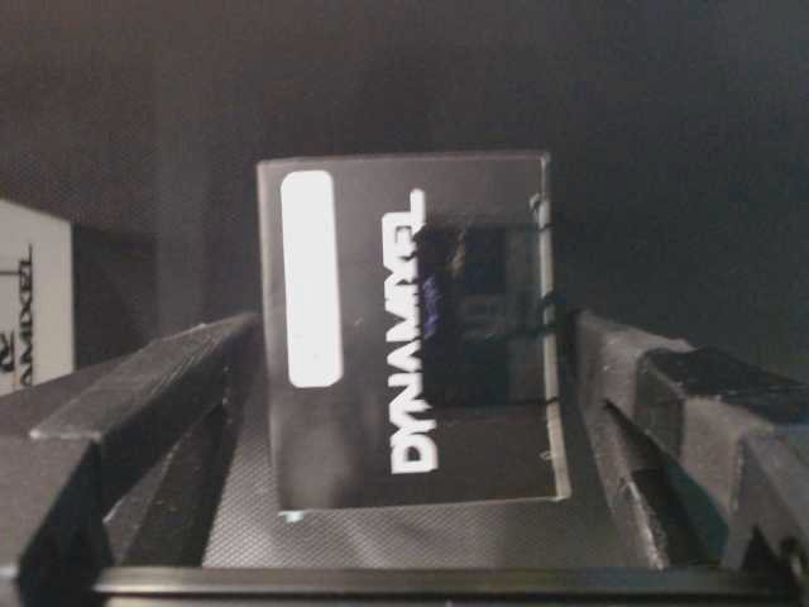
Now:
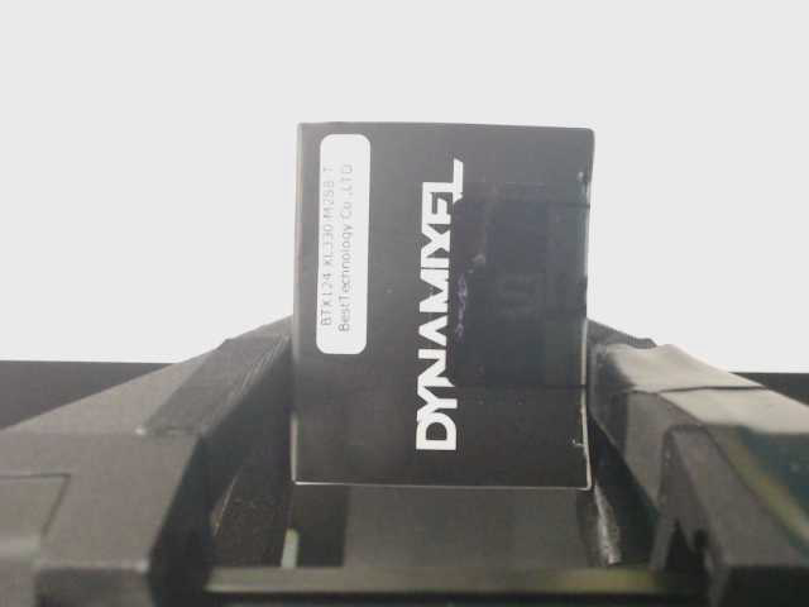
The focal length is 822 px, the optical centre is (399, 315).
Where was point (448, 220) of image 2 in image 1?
moved
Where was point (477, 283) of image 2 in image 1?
moved
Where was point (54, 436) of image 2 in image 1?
out of view
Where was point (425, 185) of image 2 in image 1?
moved
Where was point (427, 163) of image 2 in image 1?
moved
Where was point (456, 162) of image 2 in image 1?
moved
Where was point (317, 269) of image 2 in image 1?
moved
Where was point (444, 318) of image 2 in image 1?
moved
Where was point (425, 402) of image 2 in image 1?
moved
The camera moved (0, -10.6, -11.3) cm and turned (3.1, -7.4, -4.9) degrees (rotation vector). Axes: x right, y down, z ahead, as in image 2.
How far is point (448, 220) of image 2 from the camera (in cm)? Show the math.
Same point in image 1: it moved, so can't triangulate
Depth ≈ 14.0 cm
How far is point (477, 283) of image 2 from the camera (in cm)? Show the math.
Same point in image 1: it moved, so can't triangulate
Depth ≈ 14.0 cm
